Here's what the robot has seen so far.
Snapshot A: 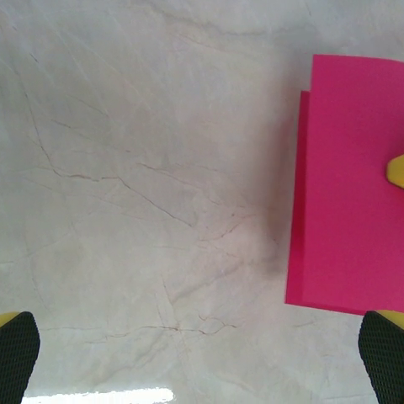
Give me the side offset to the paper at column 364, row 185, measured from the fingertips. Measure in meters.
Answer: Right by 0.114 m
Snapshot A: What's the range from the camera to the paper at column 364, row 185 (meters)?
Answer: Roughly 0.223 m
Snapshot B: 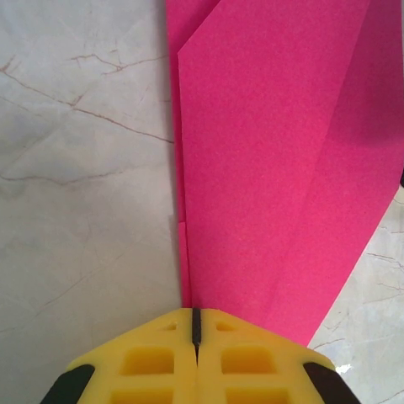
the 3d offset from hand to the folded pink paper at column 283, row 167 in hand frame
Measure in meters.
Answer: Right by 0.026 m, up by 0.039 m, forward by 0.025 m
